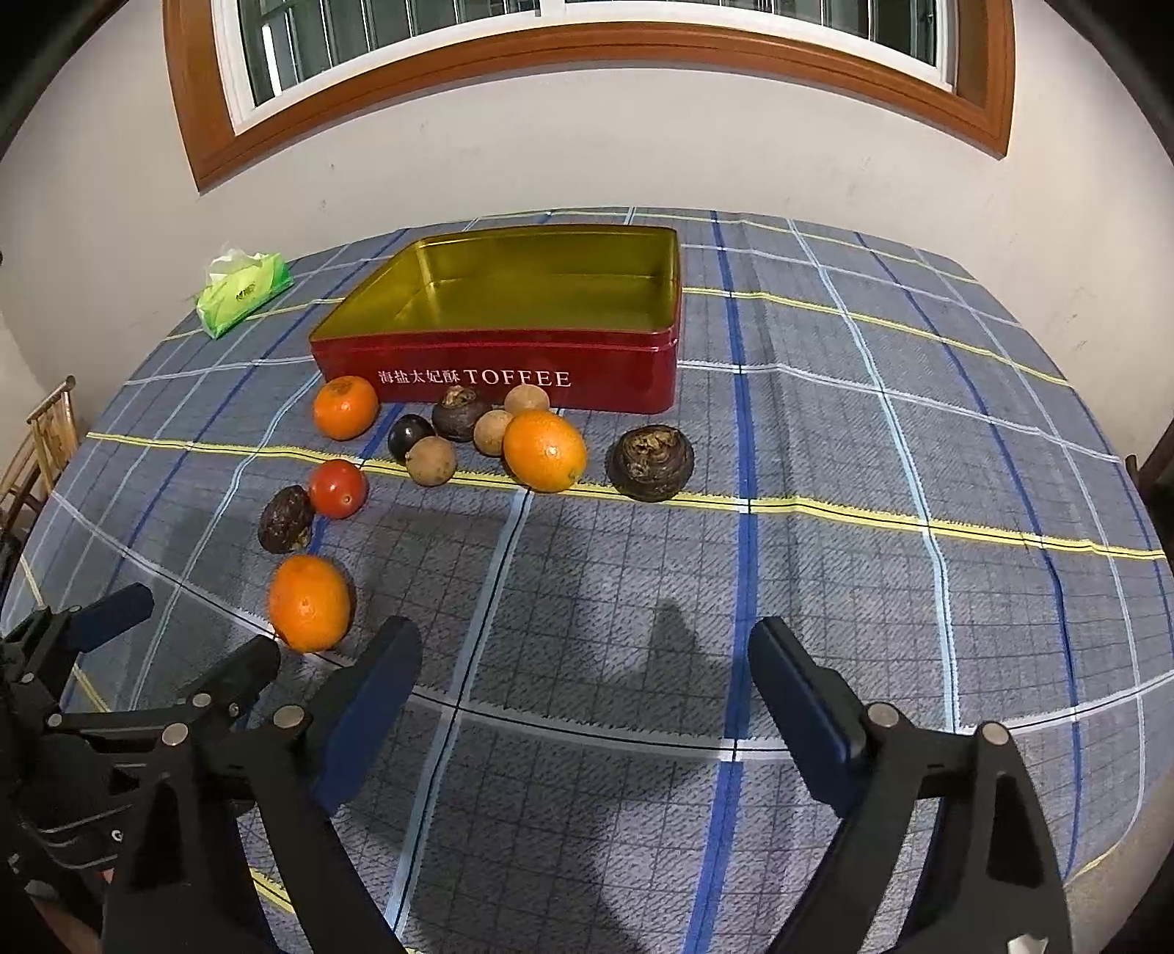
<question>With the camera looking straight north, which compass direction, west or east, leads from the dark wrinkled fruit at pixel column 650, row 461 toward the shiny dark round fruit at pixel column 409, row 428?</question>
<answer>West</answer>
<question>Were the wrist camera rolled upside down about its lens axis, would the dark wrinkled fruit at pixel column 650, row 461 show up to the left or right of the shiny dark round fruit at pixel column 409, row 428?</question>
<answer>Left</answer>
